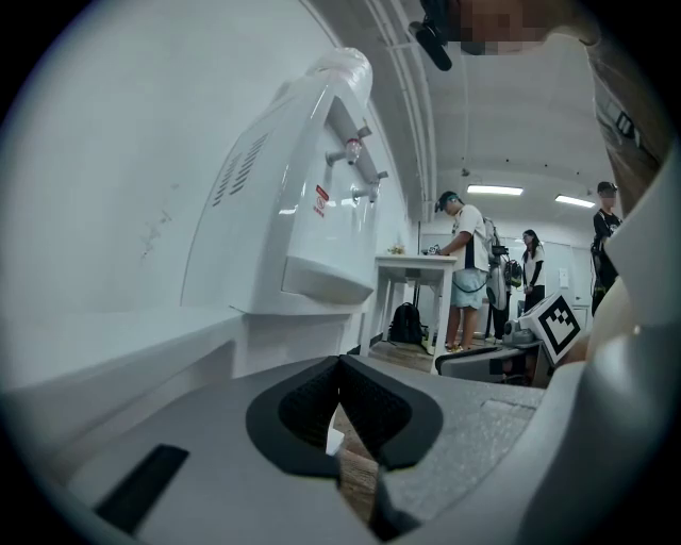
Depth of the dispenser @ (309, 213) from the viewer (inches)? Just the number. 8.4
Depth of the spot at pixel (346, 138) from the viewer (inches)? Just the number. 10.8
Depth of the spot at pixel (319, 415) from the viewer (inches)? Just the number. 2.8
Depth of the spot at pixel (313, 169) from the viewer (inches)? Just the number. 8.4
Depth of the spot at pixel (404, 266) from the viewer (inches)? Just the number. 42.9
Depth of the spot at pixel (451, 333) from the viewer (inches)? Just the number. 50.6
